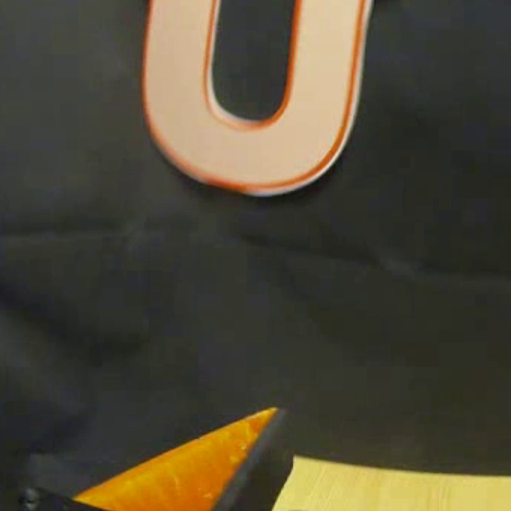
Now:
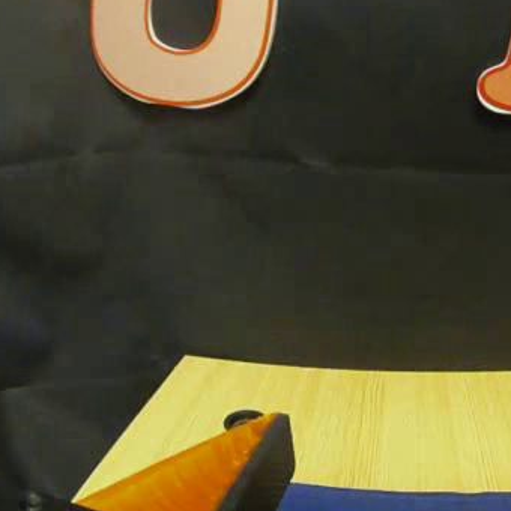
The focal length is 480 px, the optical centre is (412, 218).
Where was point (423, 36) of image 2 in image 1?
out of view
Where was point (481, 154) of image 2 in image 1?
out of view
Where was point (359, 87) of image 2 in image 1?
[451, 177]
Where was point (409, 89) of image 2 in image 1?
[508, 181]
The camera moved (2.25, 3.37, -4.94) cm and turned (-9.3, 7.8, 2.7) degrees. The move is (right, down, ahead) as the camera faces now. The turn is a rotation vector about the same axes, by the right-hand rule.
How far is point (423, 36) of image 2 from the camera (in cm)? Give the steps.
In image 1: out of view, so can't triangulate
Depth by eye: about 36.5 cm
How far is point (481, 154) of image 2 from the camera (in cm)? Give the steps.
In image 1: out of view, so can't triangulate
Depth by eye: about 39.7 cm
